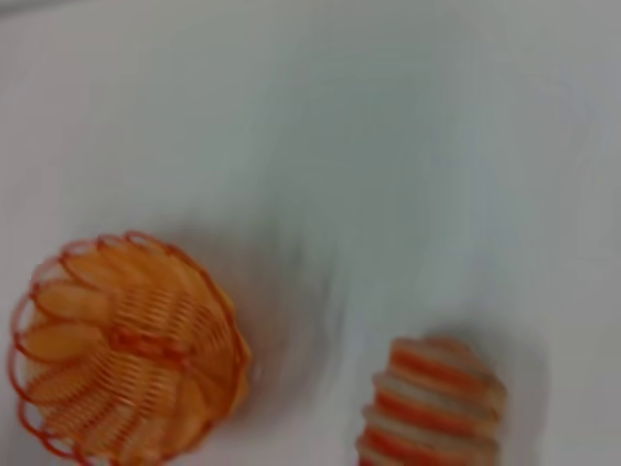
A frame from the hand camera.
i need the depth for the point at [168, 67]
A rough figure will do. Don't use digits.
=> Forty-five centimetres
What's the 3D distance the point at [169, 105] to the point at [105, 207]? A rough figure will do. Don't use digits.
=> Nine centimetres
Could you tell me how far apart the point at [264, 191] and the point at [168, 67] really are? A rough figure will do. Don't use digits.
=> Fifteen centimetres
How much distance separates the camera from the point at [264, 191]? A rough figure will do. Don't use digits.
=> Thirty-seven centimetres
